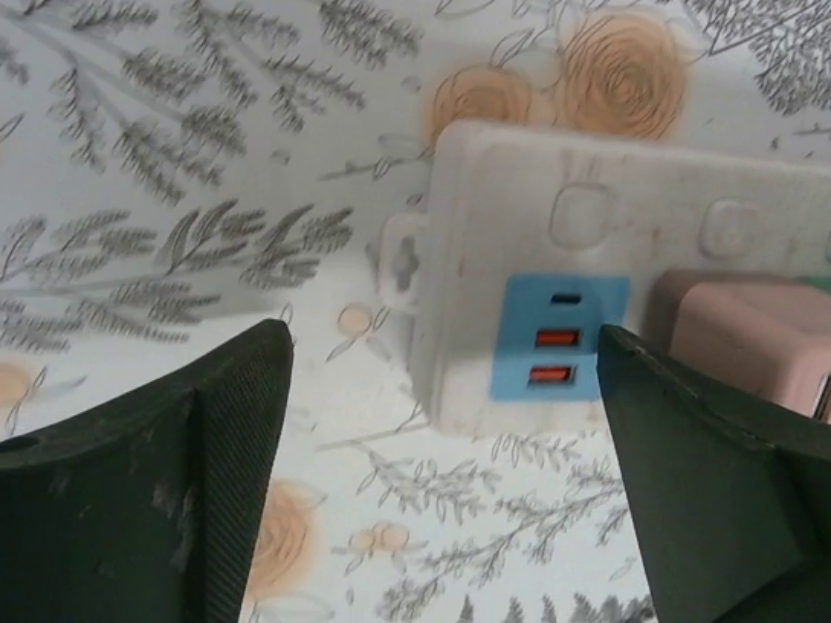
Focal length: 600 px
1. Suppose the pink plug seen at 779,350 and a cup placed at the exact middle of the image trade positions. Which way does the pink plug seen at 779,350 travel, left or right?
left
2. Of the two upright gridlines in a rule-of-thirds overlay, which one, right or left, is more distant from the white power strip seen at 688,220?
left
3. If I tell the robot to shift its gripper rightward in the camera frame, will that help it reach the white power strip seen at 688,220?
yes
